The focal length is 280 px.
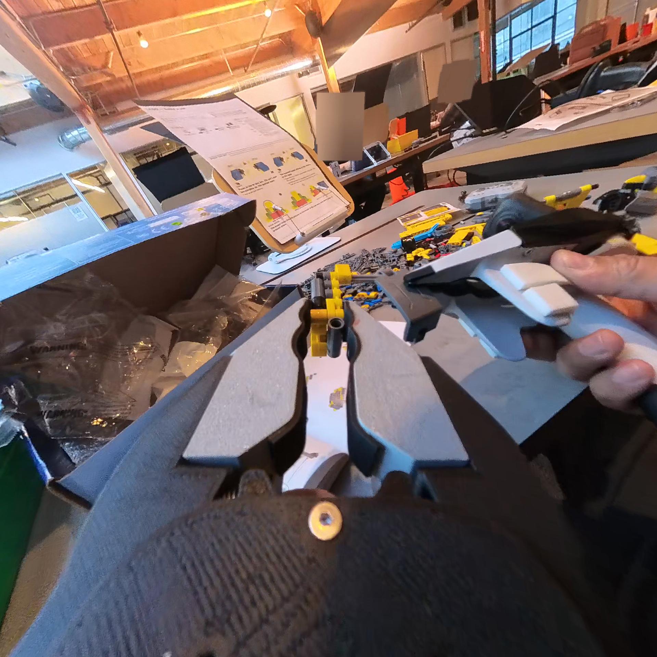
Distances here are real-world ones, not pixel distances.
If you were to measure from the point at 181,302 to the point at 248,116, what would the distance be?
2.060 ft

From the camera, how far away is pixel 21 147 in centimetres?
474.6

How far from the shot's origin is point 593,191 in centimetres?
47.6

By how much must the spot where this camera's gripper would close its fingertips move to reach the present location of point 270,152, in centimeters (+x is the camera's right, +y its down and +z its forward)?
(-13.9, -41.1, 51.5)

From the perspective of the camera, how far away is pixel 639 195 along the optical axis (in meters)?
0.346

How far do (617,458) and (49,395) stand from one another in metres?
0.503

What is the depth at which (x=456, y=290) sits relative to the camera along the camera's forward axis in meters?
0.170

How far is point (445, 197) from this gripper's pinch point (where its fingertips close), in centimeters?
79.2

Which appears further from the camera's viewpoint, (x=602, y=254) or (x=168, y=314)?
(x=168, y=314)

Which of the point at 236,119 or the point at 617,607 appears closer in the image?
the point at 617,607

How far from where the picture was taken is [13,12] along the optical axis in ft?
9.826

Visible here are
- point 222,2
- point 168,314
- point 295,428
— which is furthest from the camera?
point 222,2

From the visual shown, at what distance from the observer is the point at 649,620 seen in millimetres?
168

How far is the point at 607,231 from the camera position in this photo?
15.7cm

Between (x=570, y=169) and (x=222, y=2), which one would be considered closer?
(x=570, y=169)

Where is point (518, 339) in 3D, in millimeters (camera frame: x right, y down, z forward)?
(113, 7, 164)

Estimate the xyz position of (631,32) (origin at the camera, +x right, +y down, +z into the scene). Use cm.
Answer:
(340.4, -332.3, 309.6)

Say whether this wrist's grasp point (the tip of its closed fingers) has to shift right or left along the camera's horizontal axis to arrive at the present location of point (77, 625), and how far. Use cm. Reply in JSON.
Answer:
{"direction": "left", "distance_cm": 3.5}

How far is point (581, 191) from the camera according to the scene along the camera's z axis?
291mm

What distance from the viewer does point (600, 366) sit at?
147 mm

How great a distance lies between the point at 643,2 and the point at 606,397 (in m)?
7.468

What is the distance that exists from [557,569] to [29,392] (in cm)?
34.2

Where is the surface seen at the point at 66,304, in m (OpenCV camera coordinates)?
(-0.248, -0.023, 0.260)

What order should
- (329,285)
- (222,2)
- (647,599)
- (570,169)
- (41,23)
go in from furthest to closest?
1. (222,2)
2. (41,23)
3. (570,169)
4. (647,599)
5. (329,285)

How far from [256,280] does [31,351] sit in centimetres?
50.2

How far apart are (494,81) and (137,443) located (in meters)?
1.391

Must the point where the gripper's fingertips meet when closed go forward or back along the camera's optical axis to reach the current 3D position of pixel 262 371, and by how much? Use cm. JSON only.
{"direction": "back", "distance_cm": 6.4}
